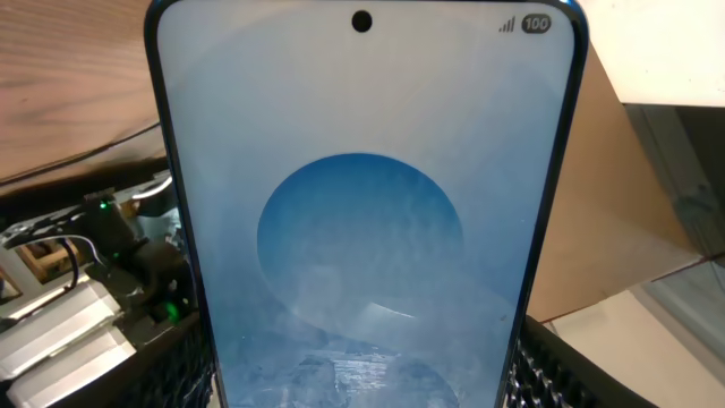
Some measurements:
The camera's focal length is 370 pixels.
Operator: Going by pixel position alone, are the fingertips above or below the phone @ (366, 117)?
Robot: below
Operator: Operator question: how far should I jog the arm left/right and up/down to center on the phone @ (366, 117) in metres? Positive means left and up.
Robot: (-0.001, 0.057)
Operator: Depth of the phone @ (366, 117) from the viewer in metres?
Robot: 0.067
